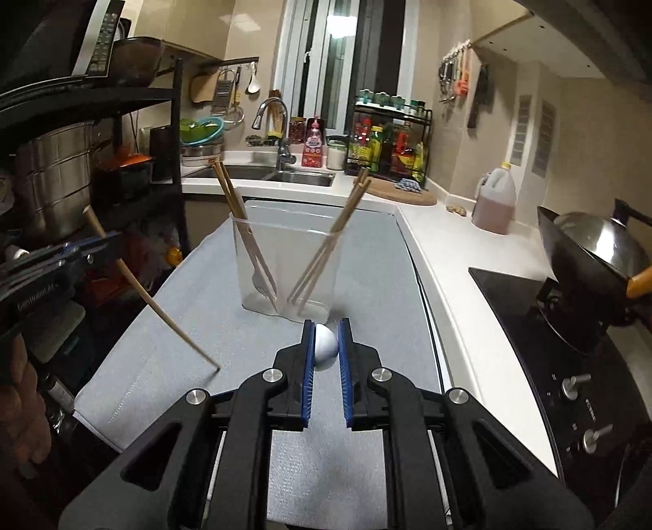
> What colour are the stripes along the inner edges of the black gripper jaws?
Blue
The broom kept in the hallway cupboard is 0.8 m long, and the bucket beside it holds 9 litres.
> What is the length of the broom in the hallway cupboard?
The broom is 0.8 m long.
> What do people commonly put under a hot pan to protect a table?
A trivet or heatproof mat
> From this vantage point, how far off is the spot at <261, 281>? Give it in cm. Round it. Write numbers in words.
thirty-five centimetres
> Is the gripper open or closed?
The gripper is open, with a gap between its jaws.
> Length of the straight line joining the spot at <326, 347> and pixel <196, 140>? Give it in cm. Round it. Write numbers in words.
one hundred thirty-two centimetres
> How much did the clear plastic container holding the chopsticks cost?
Can't tell from the photo
